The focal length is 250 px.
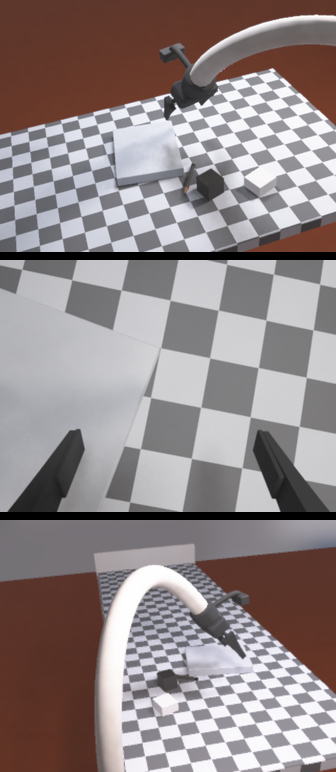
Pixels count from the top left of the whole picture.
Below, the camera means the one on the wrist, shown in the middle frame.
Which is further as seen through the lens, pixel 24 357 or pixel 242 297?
pixel 242 297

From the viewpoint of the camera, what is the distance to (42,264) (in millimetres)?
228

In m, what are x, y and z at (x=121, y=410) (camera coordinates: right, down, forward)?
(-0.037, 0.019, 0.198)

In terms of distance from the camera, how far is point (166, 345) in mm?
228

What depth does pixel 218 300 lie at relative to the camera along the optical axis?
23.3cm

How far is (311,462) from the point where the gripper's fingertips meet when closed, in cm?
16.3

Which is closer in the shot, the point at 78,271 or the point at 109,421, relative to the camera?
the point at 109,421

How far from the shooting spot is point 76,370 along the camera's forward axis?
0.20 metres

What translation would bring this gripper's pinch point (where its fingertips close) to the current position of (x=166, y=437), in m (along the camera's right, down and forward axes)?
(-0.002, 0.017, 0.088)

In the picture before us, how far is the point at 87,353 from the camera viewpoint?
0.20m

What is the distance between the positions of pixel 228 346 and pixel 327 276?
0.12 metres

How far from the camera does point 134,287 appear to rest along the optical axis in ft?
0.76

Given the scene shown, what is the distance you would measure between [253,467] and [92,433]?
5.57 inches

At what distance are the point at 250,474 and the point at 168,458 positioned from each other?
0.241 ft

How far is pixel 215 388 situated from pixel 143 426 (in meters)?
0.07

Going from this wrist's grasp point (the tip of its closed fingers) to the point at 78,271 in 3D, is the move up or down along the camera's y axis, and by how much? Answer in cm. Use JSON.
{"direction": "up", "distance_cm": 13.3}

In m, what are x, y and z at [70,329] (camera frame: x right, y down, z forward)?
(-0.078, -0.045, 0.201)

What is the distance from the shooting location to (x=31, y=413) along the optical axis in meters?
0.20

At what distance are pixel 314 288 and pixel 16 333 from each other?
0.876 ft

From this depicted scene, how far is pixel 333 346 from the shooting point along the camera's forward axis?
235 mm

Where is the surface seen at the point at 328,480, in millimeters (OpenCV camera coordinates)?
(144, 85, 224)

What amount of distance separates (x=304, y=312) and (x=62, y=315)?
21.7cm

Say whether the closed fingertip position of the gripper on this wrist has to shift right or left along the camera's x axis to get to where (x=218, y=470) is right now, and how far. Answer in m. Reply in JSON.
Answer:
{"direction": "right", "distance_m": 0.044}

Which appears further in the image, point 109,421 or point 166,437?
point 166,437

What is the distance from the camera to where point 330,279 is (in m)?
0.24
